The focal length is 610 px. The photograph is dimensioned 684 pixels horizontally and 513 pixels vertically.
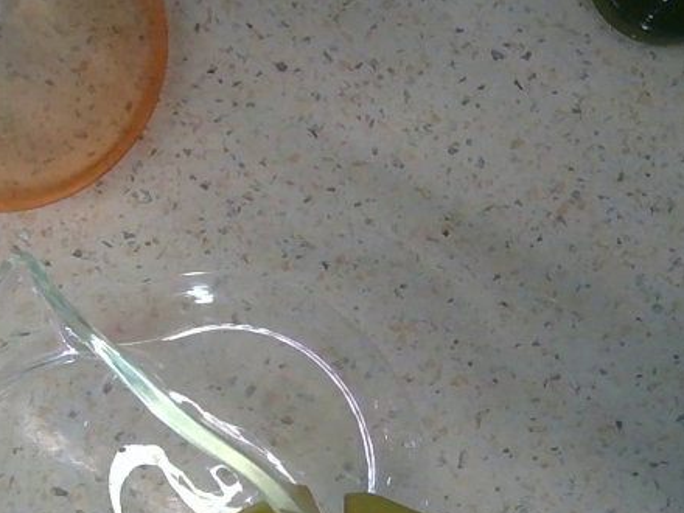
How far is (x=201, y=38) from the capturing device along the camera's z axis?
0.674 feet

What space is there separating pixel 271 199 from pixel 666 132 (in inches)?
5.19

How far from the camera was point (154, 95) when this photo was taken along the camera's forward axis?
0.666 ft

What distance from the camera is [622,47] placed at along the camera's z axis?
208 mm

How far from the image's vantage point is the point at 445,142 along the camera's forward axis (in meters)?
0.20

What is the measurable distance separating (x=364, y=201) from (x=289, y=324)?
0.05 metres

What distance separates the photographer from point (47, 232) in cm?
19.9

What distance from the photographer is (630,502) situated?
0.642ft

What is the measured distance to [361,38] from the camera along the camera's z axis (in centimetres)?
20.7

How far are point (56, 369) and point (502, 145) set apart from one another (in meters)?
0.16

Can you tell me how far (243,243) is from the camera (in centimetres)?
20.0

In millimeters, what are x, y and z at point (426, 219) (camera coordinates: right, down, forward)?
(28, -12, 202)

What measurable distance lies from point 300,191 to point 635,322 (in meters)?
0.12

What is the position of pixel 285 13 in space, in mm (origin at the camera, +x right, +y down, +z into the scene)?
(-19, -80, 207)
